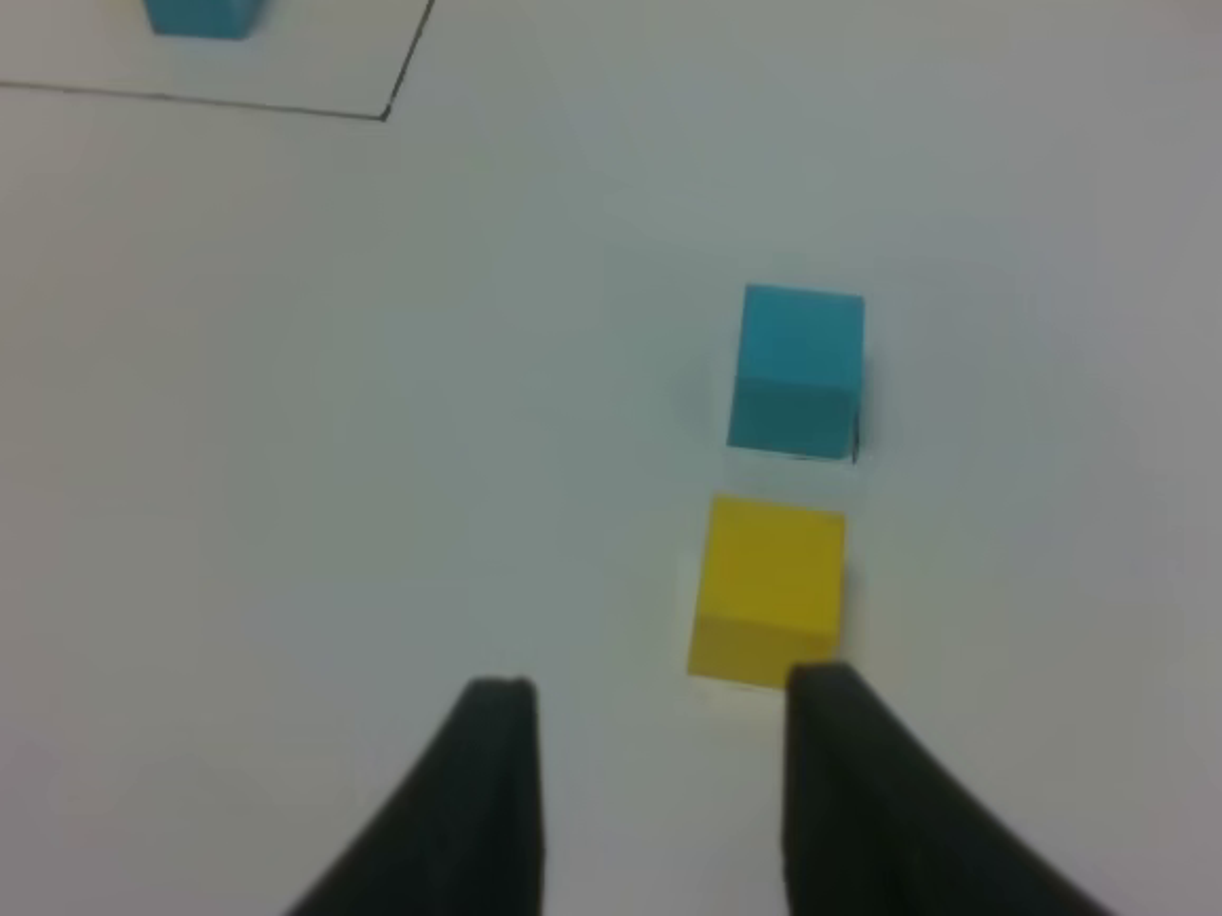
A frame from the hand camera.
> How wide is the sky-blue cube at 796,368, so I know how far to open the claw? Tell me briefly.
1.6 inches
> Length of the sky-blue cube at 796,368 (longest side)? Tell me briefly.
close to 2.2 inches
> Identify the one closer to the camera: the template or the sky-blue cube at 796,368. Tell me briefly.
The sky-blue cube, by the look of it.
> Would you say the yellow cube at 769,589 is wider than 0.8 inches? Write 1 for yes and 0 for no.
1
> how far is it the sky-blue cube at 796,368 to the template at 319,51
Answer in a sentence.
It's about 11.9 inches.
